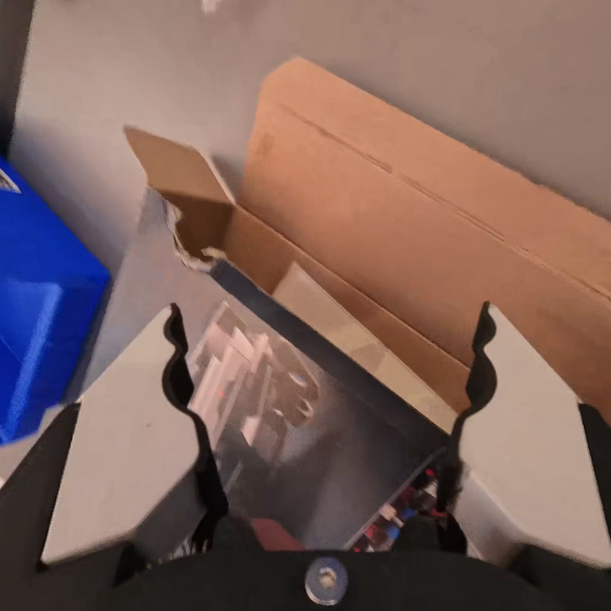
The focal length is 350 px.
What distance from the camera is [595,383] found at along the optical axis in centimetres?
15.9

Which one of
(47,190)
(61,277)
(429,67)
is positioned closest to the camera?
(429,67)

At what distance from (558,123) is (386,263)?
10.2 cm

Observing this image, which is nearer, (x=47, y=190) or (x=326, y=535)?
(x=326, y=535)

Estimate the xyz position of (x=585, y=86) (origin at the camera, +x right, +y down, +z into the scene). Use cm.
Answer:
(12.6, -9.7, 15.8)

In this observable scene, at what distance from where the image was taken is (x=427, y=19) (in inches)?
7.40

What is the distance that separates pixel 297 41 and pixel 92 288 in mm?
238

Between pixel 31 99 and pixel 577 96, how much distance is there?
1.370 feet

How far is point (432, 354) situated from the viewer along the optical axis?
19.8cm

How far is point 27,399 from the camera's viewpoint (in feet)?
1.076

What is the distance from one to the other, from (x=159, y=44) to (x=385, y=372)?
0.274m

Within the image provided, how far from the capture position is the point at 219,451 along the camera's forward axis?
19.7 cm

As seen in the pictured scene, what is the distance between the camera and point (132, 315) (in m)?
0.214

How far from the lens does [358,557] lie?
48 mm

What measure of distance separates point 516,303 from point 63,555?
7.51 inches

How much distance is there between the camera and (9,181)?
0.348 metres

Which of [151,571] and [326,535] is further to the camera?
[326,535]

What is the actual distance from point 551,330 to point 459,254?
2.32 inches

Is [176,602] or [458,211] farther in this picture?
[458,211]

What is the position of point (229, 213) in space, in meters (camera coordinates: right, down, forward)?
(-0.048, -0.060, 0.249)

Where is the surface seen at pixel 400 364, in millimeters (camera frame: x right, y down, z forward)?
(58, 36, 205)

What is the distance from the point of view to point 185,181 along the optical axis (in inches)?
8.64

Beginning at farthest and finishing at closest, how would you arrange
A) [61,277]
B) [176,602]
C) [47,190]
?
[47,190] → [61,277] → [176,602]
